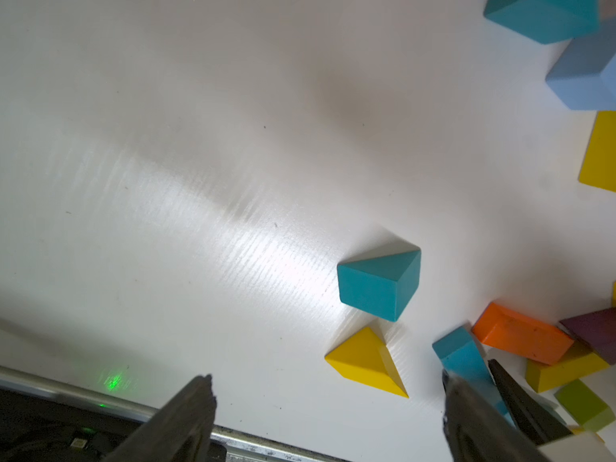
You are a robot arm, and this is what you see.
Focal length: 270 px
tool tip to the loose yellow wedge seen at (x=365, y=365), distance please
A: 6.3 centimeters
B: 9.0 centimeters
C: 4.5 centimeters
B: 9.0 centimeters
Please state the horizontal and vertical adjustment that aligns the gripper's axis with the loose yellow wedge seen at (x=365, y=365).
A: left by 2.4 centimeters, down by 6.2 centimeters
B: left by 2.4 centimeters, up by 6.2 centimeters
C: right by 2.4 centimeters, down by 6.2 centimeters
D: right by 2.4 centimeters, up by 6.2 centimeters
C: right by 2.4 centimeters, down by 6.2 centimeters
